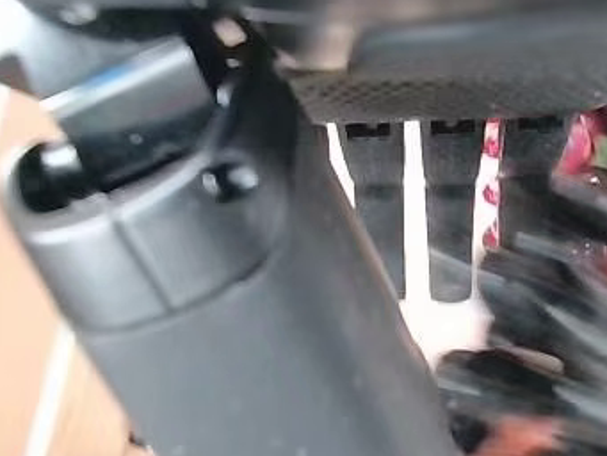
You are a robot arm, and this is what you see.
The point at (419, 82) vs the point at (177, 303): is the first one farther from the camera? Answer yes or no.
yes
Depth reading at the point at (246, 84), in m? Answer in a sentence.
It's 0.056 m away.
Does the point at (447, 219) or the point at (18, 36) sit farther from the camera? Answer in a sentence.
It's the point at (447, 219).
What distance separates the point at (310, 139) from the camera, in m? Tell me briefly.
Approximately 0.063 m.
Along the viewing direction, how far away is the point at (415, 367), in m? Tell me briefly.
Estimated at 0.072 m.
